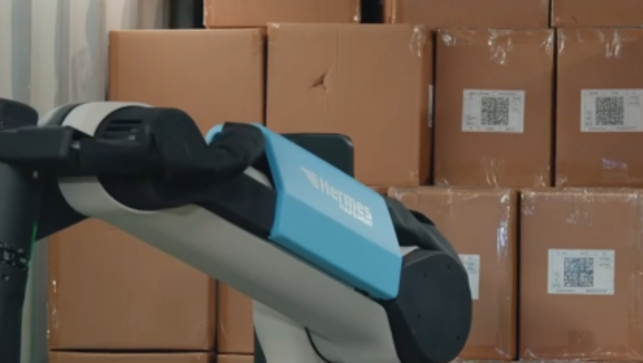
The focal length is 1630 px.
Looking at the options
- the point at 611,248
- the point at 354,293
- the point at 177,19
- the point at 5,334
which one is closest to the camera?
the point at 5,334

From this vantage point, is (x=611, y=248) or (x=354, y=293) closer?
(x=354, y=293)

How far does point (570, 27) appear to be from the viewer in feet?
15.4

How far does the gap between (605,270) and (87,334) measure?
1465 mm

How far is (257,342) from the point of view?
296cm

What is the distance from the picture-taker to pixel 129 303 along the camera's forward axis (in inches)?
182

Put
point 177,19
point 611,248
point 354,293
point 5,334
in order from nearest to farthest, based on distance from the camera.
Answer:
point 5,334, point 354,293, point 611,248, point 177,19

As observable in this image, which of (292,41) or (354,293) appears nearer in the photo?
(354,293)

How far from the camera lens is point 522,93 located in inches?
183

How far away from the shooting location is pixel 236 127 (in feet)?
7.97

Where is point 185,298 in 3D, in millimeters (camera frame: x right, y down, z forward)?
(-386, 331, 4598)

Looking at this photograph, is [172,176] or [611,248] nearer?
[172,176]

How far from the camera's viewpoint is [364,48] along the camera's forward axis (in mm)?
4590

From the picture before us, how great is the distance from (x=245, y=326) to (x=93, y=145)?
240 cm

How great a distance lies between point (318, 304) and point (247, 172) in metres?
0.34

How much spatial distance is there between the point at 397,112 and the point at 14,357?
2.46 meters

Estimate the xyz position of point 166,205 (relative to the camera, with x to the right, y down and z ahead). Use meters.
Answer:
(-0.22, 0.03, 2.33)

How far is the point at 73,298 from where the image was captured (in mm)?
4628

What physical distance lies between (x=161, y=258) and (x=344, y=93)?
69 centimetres

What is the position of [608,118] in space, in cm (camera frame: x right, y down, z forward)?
(81, -18, 462)

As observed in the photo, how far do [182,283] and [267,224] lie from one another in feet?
7.15

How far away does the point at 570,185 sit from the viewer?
4.62m

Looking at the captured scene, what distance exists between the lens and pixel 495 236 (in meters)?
4.40
